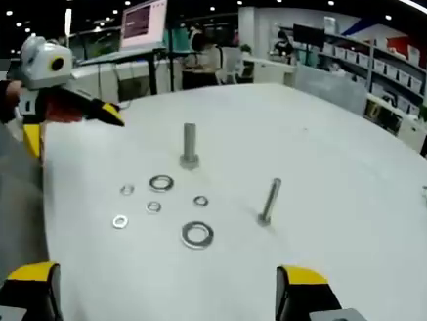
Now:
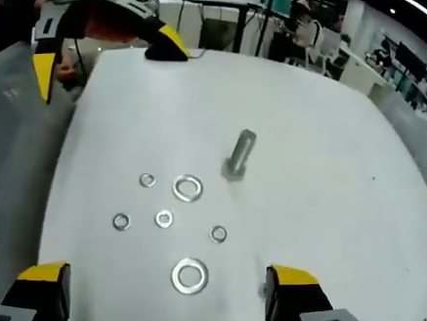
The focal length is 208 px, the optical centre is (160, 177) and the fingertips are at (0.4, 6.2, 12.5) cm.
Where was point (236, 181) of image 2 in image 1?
[196, 167]
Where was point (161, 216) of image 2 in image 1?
[149, 206]
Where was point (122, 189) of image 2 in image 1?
[109, 201]
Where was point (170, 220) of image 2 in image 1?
[158, 206]
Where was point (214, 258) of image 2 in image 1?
[207, 216]
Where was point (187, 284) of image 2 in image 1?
[197, 240]
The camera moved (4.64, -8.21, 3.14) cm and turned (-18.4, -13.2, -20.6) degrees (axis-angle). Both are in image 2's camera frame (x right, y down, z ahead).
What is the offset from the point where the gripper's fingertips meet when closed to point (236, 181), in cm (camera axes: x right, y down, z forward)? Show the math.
Same point in image 1: (196, 167)
Lens distortion: small
Without the rotation = (196, 167) rotated by (18.4, 13.2, 20.6) degrees = (266, 120)
Disparity in y = 120 - 181 = -61 px
Pixels from centre = 120 - 177 = -57 px
Depth = (focal length · move down - pixels from centre · move ahead) / disparity = (208 · (-8.21) - (-57) · 3.14) / (-61) = (-1707.68 - (-178.98)) / (-61) = -1528.7 / (-61) = 25.1 cm
Right of the camera ≈ 9.7 cm
Down from the camera ≈ 0.5 cm
Offset = (right, down, depth) - fingertips = (9.7, 0.5, 25.1) - (0.4, 6.2, 12.5) = (9.3, -5.7, 12.6) cm
Between the fingers? no
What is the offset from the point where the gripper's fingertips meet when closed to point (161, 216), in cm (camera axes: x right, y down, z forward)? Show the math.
Same point in image 1: (149, 206)
Lens distortion: small
Without the rotation = (149, 206) rotated by (18.4, 13.2, 20.6) degrees = (199, 143)
Disparity in y = 143 - 216 = -73 px
Pixels from centre = 143 - 177 = -34 px
Depth = (focal length · move down - pixels from centre · move ahead) / disparity = (208 · (-8.21) - (-34) · 3.14) / (-73) = (-1707.68 - (-106.76)) / (-73) = -1600.92 / (-73) = 21.9 cm
Right of the camera = (x - centre x) · depth / focal length = (161 - 160) · 21.9 / 208 = 0.1 cm
Down from the camera = (y - centre y) · depth / focal length = (216 - 177) · 21.9 / 208 = 4.1 cm
Offset = (right, down, depth) - fingertips = (0.1, 4.1, 21.9) - (0.4, 6.2, 12.5) = (-0.3, -2.1, 9.4) cm
Between the fingers? no
